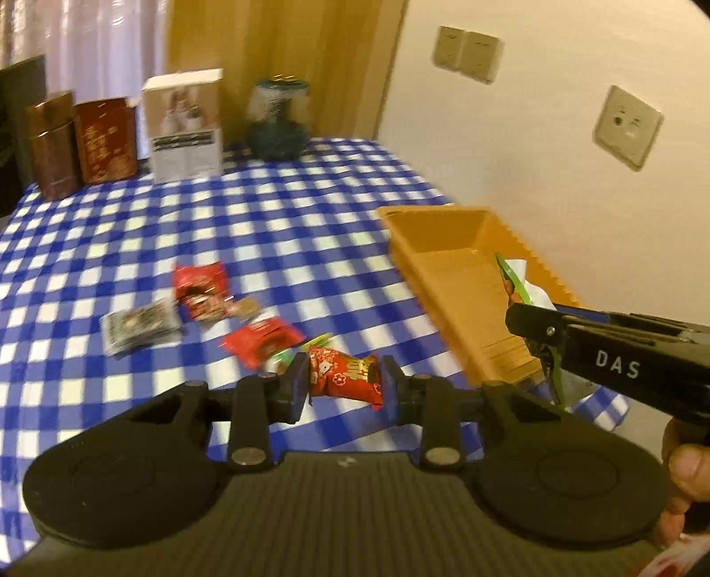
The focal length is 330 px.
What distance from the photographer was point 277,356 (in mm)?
309

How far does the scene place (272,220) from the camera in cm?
48.0

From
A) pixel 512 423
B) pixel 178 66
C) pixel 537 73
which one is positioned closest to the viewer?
pixel 512 423

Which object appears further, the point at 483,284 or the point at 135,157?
the point at 135,157

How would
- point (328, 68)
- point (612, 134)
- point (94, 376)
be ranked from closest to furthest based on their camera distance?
1. point (94, 376)
2. point (612, 134)
3. point (328, 68)

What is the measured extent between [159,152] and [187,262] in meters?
0.250

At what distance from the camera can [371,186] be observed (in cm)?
61.0

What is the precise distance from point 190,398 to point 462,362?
0.964 ft

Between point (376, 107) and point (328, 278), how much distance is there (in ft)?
1.841

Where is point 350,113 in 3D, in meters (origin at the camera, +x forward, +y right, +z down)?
(0.739, 0.014, -0.407)

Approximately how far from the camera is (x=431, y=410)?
79 mm

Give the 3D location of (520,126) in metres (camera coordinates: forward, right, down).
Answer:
(0.439, 0.283, -0.249)

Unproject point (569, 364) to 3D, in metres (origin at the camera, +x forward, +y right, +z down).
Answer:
(0.112, 0.093, 0.035)

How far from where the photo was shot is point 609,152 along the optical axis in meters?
0.314

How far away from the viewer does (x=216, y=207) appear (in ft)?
1.591

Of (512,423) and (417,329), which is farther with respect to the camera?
(417,329)

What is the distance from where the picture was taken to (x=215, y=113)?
1.561 ft

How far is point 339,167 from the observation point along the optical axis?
25.58 inches

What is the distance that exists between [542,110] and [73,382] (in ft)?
2.289

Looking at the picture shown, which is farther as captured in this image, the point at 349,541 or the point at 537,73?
the point at 537,73

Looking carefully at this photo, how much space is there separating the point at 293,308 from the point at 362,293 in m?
0.086

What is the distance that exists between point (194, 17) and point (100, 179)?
0.359 metres

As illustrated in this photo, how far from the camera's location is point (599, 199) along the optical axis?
1.142 feet
